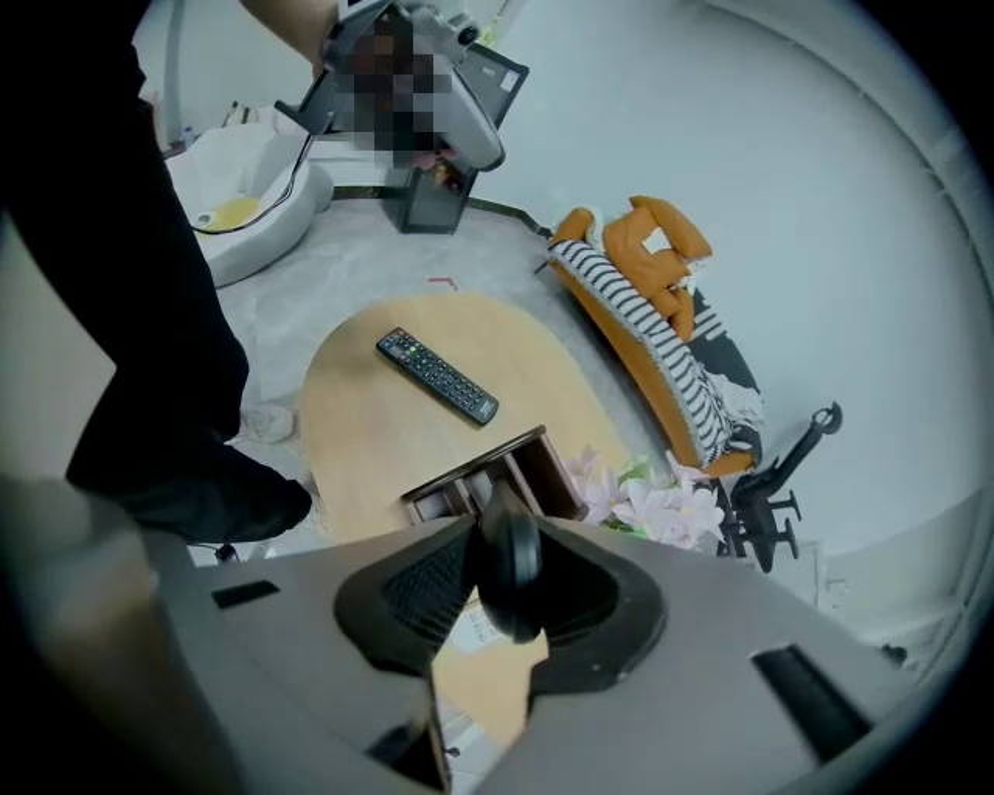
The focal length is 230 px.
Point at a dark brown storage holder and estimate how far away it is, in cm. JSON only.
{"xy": [525, 461], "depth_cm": 25.7}
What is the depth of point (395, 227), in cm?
115.4
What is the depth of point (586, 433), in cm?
43.0
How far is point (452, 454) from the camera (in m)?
0.304
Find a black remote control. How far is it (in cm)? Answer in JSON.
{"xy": [398, 347], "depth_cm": 31.0}
